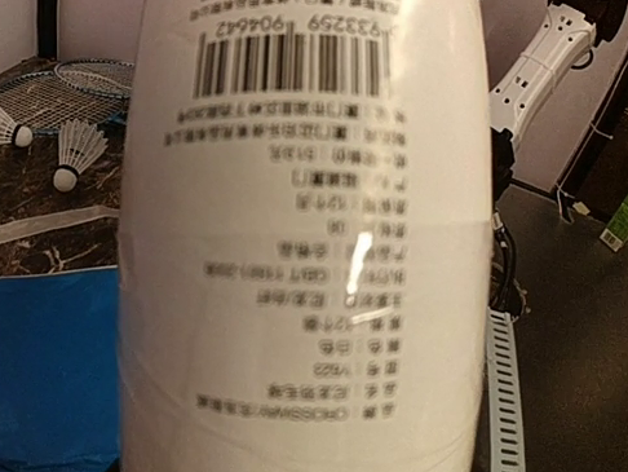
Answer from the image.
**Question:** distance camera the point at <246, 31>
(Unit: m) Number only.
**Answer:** 0.046

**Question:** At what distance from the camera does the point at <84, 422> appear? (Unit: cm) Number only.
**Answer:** 25.9

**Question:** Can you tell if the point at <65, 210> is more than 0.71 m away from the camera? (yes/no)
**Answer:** No.

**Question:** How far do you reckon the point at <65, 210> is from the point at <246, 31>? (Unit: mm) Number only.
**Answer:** 447

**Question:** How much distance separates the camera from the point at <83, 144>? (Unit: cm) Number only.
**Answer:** 45.0

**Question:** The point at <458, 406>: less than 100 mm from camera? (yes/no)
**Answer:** Yes.

